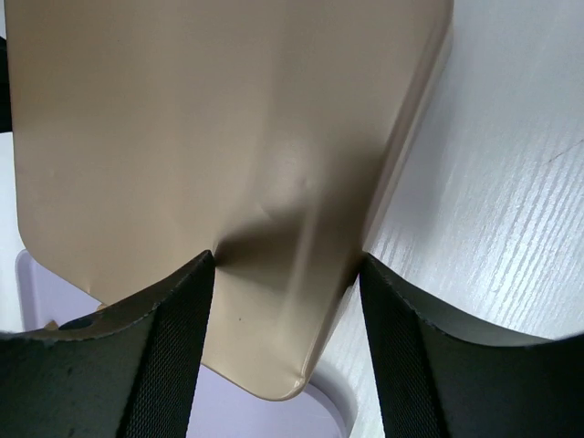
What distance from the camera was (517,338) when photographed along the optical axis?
0.233 ft

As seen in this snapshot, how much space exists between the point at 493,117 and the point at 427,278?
81 millimetres

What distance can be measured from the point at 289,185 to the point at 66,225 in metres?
0.13

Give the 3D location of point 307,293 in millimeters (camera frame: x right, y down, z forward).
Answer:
(5, 28, 135)

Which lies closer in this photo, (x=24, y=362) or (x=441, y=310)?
(x=24, y=362)

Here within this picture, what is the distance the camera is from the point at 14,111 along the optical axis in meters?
0.17

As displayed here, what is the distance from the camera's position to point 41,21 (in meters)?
0.15

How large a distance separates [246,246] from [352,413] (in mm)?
151

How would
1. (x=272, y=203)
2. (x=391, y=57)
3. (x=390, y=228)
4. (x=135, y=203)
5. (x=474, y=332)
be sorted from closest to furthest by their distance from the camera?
1. (x=474, y=332)
2. (x=391, y=57)
3. (x=272, y=203)
4. (x=135, y=203)
5. (x=390, y=228)

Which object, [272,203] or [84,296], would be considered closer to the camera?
[272,203]

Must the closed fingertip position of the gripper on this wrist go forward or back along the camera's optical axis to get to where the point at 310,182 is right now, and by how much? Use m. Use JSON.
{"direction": "back", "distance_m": 0.028}

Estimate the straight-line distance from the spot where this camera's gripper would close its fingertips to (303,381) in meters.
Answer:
0.05

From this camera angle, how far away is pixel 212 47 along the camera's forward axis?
0.12 meters

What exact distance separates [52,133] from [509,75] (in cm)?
20.2

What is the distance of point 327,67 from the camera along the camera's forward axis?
4.31 inches

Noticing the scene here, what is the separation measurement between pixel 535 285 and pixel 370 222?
0.10 metres

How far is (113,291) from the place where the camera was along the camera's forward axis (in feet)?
0.59

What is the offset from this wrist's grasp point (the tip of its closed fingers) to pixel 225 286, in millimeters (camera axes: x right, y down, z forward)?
(-26, 10, 1)

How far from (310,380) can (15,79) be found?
0.23m

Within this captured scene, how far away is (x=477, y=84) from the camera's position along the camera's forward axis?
149 mm

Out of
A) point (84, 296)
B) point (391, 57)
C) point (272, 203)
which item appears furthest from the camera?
point (84, 296)

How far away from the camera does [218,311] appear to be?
15.6cm

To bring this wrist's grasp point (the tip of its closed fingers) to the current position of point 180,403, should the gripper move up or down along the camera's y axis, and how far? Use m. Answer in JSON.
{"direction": "down", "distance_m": 0.038}

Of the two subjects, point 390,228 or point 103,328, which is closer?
point 103,328

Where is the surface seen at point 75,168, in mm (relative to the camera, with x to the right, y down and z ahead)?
(-102, -24, 166)

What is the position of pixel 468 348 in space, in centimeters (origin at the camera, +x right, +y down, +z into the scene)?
(3.1, 2.3, 6.2)

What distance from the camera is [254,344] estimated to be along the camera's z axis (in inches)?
6.05
